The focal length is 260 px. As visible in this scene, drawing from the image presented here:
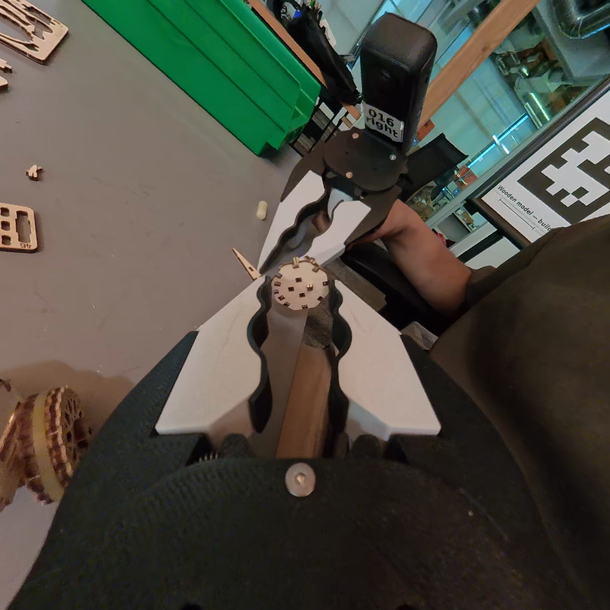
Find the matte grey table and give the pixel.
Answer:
(132,204)

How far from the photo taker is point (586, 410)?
0.153 meters

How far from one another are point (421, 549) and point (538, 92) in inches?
240.41

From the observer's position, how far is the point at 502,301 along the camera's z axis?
10.01 inches

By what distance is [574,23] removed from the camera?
2.415 meters

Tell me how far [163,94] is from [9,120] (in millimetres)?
188

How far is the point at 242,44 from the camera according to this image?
284 mm

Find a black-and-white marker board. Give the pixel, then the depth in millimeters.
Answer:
(558, 178), 541 millimeters

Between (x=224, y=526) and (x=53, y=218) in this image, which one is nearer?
(x=224, y=526)

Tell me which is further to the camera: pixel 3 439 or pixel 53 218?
pixel 53 218

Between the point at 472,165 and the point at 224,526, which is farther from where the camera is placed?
the point at 472,165

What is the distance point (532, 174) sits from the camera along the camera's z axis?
568 mm

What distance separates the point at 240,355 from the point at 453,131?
655.2 centimetres

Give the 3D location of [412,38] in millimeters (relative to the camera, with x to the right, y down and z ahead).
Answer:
(62, -154, 148)

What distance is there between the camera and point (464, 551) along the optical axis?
42mm

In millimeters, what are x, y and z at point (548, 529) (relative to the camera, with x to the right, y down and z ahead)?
(132, 121, 139)

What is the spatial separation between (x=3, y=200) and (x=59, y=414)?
0.128 metres

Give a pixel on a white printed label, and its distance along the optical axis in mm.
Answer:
(384,125), 210 mm

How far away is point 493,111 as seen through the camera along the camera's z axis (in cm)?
463.6

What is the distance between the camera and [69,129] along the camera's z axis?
0.180m
